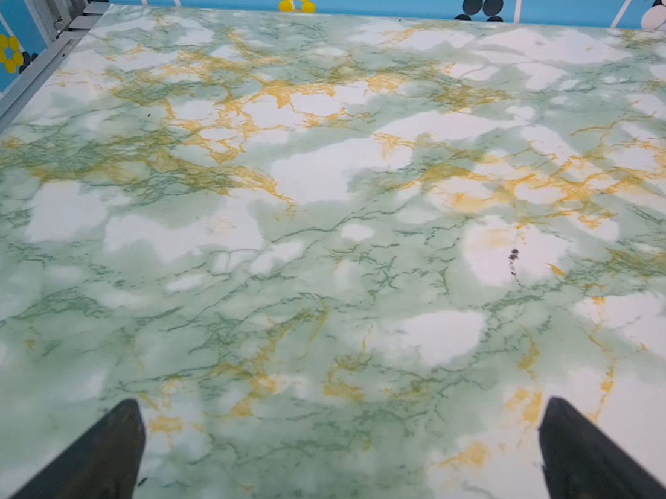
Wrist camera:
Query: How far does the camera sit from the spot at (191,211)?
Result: 23.1 cm
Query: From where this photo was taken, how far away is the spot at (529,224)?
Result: 23.3 cm
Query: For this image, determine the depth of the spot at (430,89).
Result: 30.1 cm
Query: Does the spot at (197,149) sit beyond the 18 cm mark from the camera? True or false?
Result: true
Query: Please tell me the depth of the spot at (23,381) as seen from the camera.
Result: 18.0 cm
